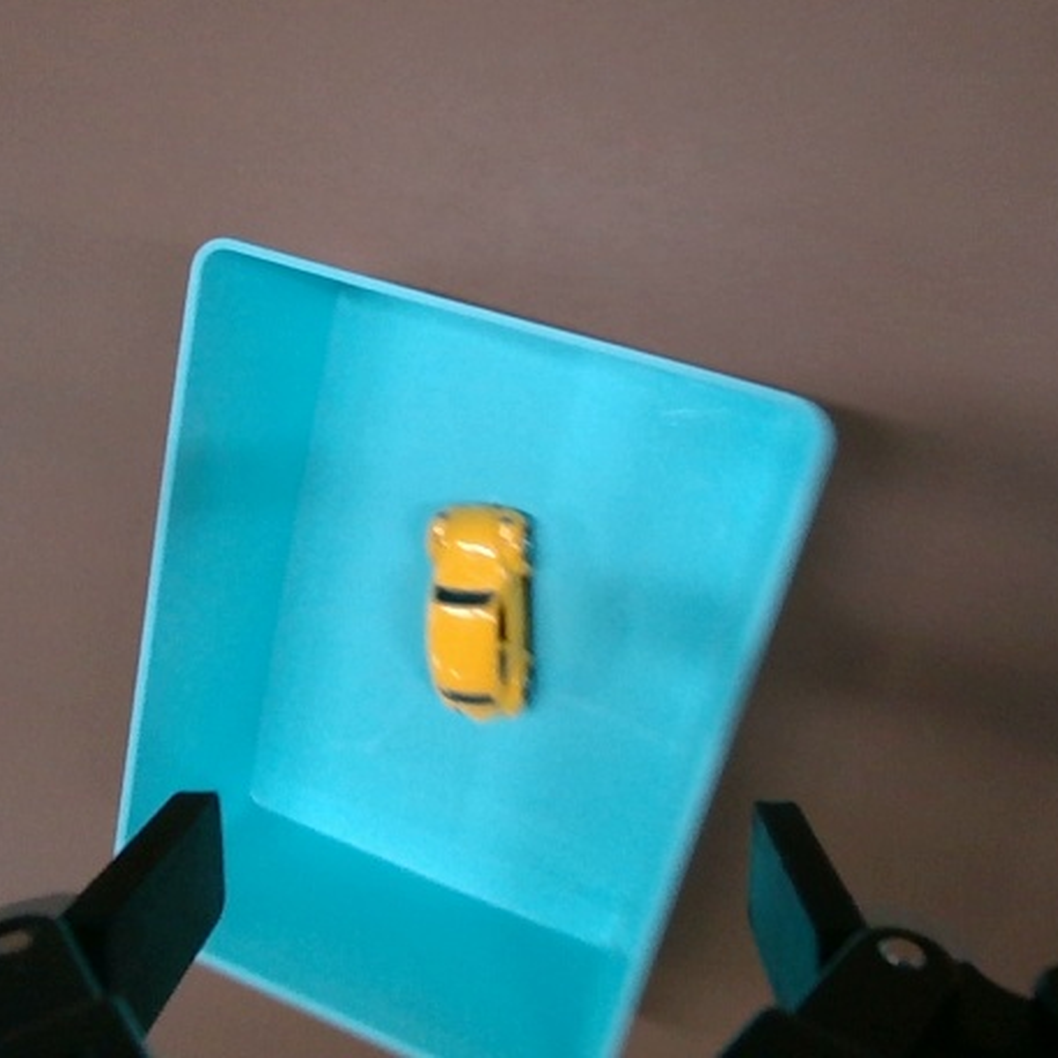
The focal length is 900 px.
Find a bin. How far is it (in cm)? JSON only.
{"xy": [723, 714], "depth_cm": 32.8}
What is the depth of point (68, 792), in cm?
55.4
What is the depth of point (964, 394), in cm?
37.2
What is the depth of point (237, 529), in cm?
42.0
